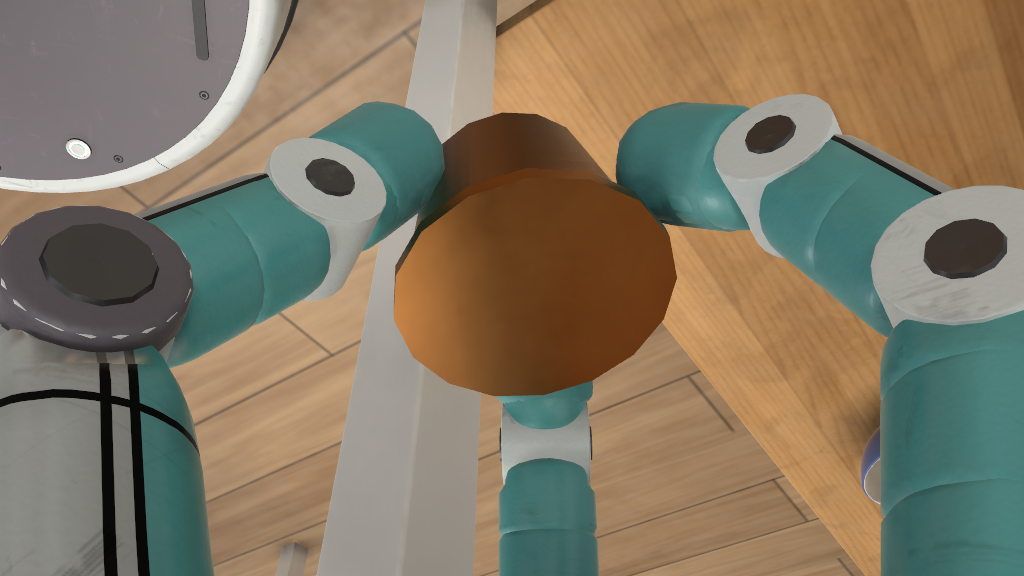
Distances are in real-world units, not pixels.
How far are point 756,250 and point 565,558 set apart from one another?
2.173 feet

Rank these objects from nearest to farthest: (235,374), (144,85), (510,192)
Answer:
1. (510,192)
2. (144,85)
3. (235,374)

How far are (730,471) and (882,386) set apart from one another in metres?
1.524

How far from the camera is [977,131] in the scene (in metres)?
0.651

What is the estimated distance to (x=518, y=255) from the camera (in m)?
0.100

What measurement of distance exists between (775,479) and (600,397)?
422mm

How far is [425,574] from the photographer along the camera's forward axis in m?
0.270

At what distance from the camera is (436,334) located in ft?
0.349

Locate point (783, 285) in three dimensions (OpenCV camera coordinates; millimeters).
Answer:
(257, -2, 769)

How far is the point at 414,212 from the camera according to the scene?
106 millimetres

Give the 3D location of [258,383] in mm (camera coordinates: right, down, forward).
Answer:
(-417, 157, 1339)

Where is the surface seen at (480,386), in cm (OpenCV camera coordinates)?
(-0.4, 1.4, 11.4)

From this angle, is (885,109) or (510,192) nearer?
(510,192)

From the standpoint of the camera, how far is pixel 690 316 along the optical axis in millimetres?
798

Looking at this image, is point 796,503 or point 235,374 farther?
point 796,503

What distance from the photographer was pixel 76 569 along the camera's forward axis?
0.052m

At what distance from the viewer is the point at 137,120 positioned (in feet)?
2.347

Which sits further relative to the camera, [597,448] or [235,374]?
[597,448]

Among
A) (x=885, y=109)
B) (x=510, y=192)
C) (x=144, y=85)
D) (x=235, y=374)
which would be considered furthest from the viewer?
(x=235, y=374)

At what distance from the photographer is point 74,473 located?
2.19 inches

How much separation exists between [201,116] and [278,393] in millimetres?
732

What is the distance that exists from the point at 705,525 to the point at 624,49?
4.147 ft
